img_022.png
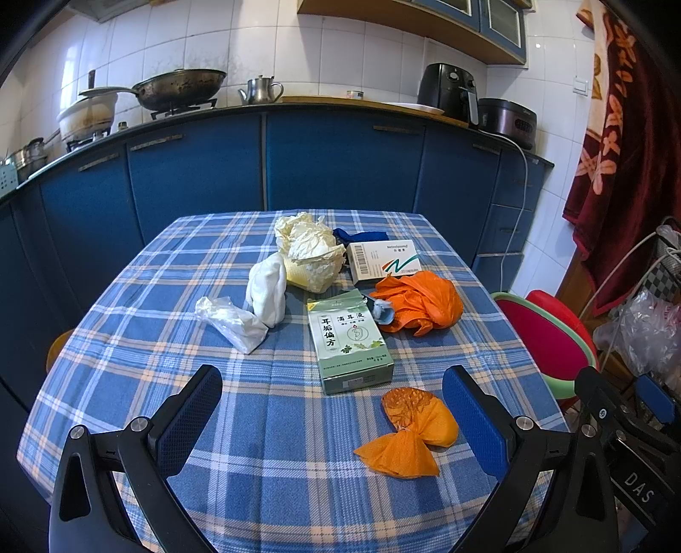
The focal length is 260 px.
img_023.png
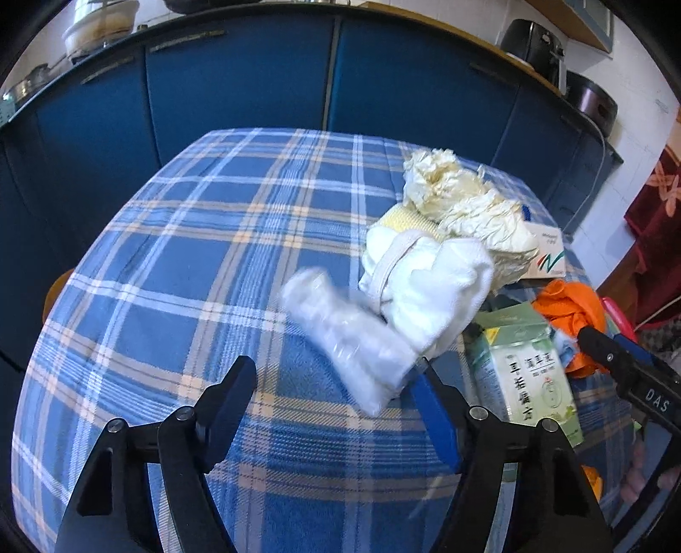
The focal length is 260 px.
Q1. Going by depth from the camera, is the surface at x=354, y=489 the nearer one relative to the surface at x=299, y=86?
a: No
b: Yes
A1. b

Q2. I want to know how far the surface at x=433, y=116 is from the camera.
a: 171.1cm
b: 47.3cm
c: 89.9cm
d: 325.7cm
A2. b

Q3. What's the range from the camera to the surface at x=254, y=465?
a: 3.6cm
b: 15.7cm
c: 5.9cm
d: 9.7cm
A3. d

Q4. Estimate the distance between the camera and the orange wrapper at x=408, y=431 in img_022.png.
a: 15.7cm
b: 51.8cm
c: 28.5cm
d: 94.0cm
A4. a

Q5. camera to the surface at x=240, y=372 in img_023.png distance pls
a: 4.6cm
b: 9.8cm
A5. b

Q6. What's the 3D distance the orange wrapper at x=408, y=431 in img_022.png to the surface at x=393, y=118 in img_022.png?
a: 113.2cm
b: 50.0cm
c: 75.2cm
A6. c

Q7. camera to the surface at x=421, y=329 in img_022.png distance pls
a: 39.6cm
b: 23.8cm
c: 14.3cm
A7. b

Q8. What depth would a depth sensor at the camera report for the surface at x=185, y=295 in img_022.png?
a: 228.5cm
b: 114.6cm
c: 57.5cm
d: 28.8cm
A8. d

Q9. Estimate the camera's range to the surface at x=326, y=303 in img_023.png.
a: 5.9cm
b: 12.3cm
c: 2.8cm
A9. b

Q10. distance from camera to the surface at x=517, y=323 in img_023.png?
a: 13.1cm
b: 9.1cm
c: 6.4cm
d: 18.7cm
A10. a

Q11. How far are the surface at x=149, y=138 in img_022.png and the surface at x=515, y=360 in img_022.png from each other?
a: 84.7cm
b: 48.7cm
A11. a

